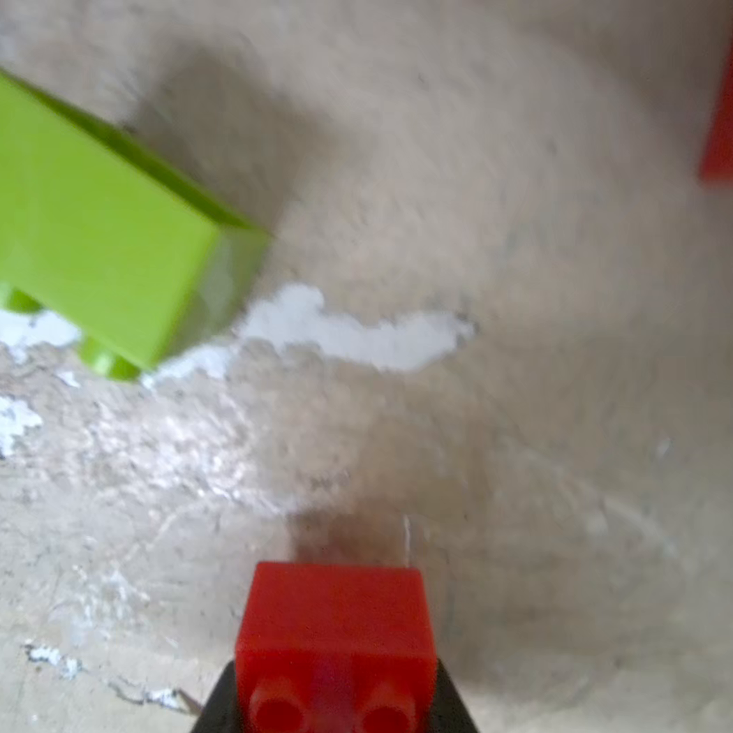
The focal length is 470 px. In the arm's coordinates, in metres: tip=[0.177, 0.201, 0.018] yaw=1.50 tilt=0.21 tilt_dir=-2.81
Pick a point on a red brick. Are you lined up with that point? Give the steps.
Red brick: at (337, 623)
Where the gripper would land: (328, 686)
Offset right in the image ~ 0.002 m
Offset up in the image ~ 0.022 m
Image right, in the arm's axes = (cos(yaw), sin(yaw)) = (cos(1.50), sin(1.50)) = (0.071, 0.997)
Image up, in the arm's axes = (-sin(yaw), cos(yaw)) = (-0.997, 0.071)
Move = offset right * image right + offset up * image up = 0.002 * (0.071, 0.997) + 0.022 * (-0.997, 0.071) = (-0.022, 0.004) m
New position = tip + move = (0.177, 0.201) + (-0.022, 0.004) = (0.155, 0.205) m
Length of the move = sqrt((-0.022)**2 + 0.004**2) = 0.022 m
Lined up (within 0.02 m)? 0.022 >= 0.02, so no
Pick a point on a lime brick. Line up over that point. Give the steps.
Lime brick: at (86, 218)
Where the gripper would land: (328, 686)
Offset right in the image ~ -0.027 m
Offset up in the image ~ 0.080 m
Image right, in the arm's axes = (cos(yaw), sin(yaw)) = (cos(1.50), sin(1.50)) = (0.071, 0.997)
Image up, in the arm's axes = (-sin(yaw), cos(yaw)) = (-0.997, 0.071)
Move = offset right * image right + offset up * image up = -0.027 * (0.071, 0.997) + 0.080 * (-0.997, 0.071) = (-0.082, -0.021) m
New position = tip + move = (0.177, 0.201) + (-0.082, -0.021) = (0.095, 0.180) m
Length of the move = sqrt((-0.082)**2 + (-0.021)**2) = 0.085 m
Lined up already (within 0.02 m)? 0.085 >= 0.02, so no
